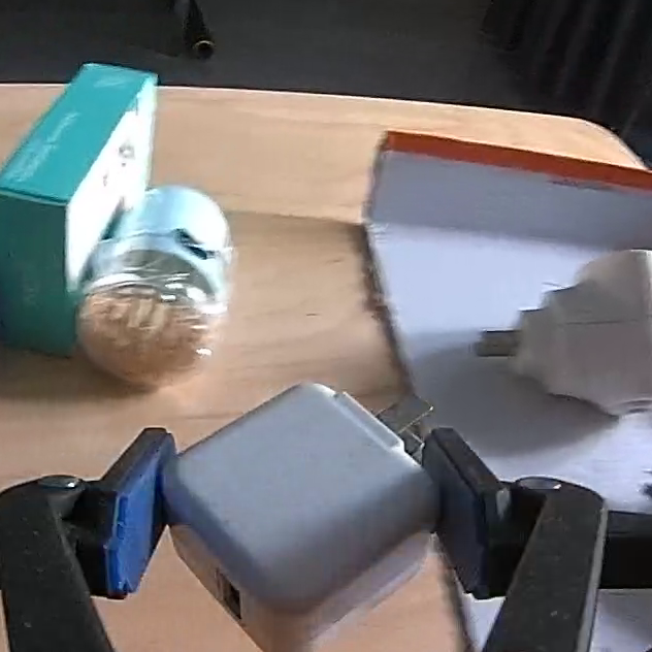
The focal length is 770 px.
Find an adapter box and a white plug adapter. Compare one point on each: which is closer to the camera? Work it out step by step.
Adapter box: pixel (78, 169), depth ≈ 23.8 cm
White plug adapter: pixel (302, 514), depth ≈ 11.8 cm
Depths: 11.8 < 23.8
Closer: white plug adapter
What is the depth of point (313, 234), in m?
0.348
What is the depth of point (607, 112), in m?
1.286
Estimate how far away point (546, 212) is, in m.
0.363
